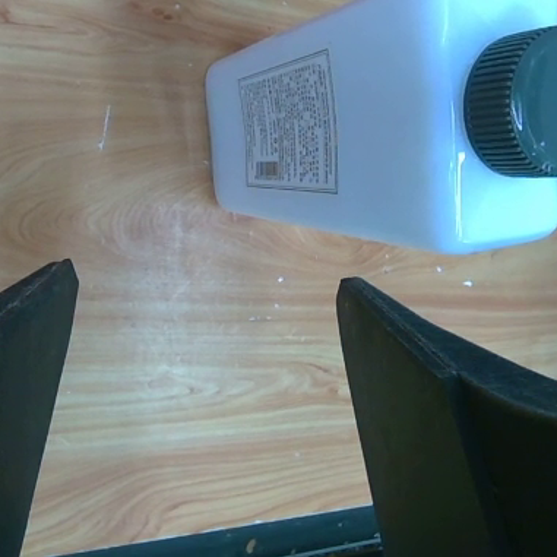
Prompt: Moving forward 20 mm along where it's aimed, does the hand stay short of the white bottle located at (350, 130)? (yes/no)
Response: yes

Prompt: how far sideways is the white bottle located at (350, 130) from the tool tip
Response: 43 mm to the right

